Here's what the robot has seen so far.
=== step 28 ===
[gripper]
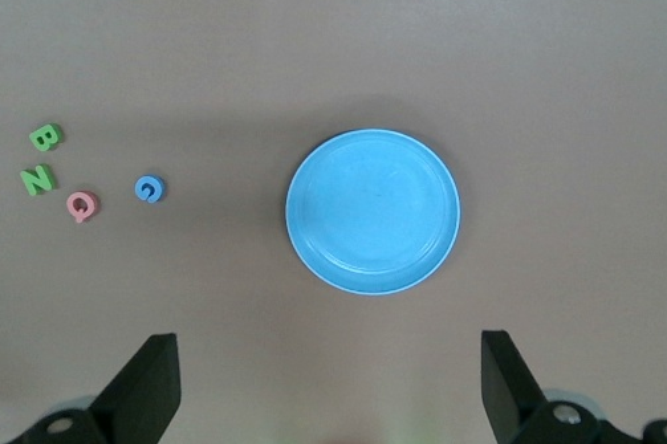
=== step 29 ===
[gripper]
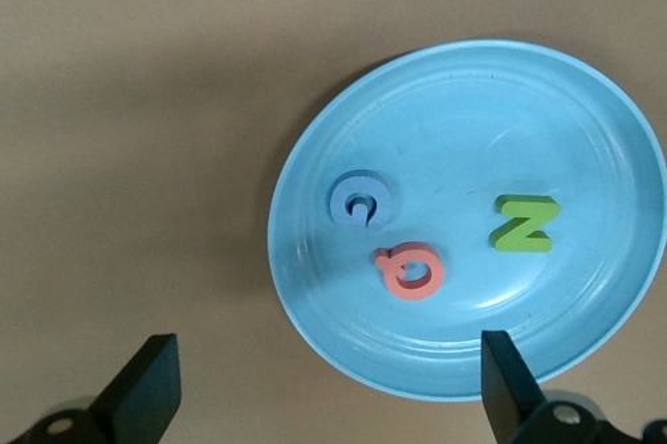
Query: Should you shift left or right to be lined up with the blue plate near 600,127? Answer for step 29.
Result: Right
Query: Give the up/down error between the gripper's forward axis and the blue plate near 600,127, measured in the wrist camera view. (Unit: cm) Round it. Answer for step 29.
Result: Up by 6 centimeters
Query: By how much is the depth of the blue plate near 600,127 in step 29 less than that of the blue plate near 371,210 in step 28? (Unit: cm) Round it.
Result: 35 centimeters
